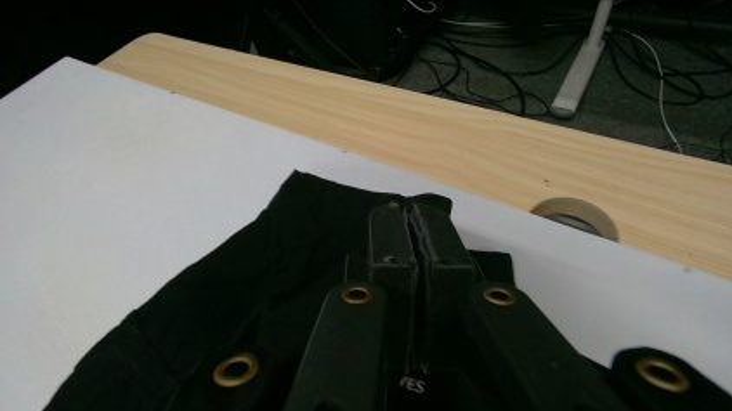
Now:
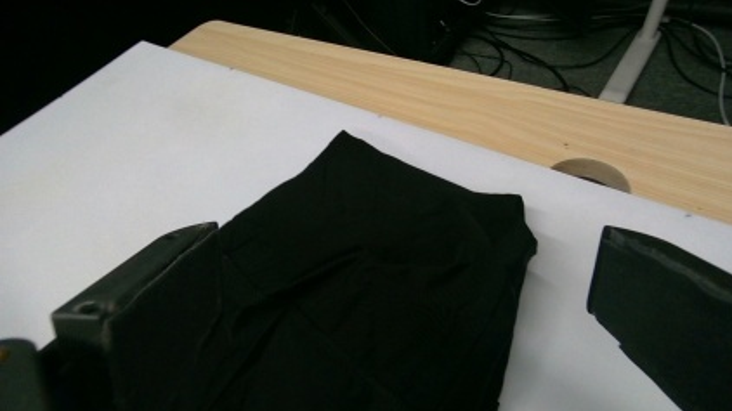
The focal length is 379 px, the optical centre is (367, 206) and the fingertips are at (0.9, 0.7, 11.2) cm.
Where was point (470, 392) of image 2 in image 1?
out of view
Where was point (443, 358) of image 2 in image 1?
out of view
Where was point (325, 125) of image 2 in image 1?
[281, 162]
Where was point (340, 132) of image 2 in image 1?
[293, 172]
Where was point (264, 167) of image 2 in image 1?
[211, 214]
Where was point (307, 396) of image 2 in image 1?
out of view
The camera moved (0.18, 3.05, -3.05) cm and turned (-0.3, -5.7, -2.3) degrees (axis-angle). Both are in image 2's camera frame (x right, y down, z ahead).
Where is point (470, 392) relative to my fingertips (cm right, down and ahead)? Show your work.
Match in image 1: out of view, so can't triangulate
Estimated depth ≈ 15.1 cm
Right of the camera = (x − centre x) × depth ÷ focal length = (470 − 367) × 15.1 ÷ 379 = 4.1 cm
Down from the camera = (y − centre y) × depth ÷ focal length = (392 − 206) × 15.1 ÷ 379 = 7.4 cm
From the fingertips = (right, down, depth) − fingertips = (4.1, 7.4, 15.1) − (0.9, 0.7, 11.2) = (3.2, 6.7, 3.9) cm
Between the fingers? no
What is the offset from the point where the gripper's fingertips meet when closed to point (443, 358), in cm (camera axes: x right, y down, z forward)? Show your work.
Match in image 1: out of view, so can't triangulate
Estimated depth ≈ 15.6 cm
Right of the camera = (x − centre x) × depth ÷ focal length = (443 − 367) × 15.6 ÷ 379 = 3.1 cm
Down from the camera = (y − centre y) × depth ÷ focal length = (358 − 206) × 15.6 ÷ 379 = 6.3 cm
From the fingertips = (right, down, depth) − fingertips = (3.1, 6.3, 15.6) − (0.9, 0.7, 11.2) = (2.2, 5.6, 4.4) cm
Between the fingers? no
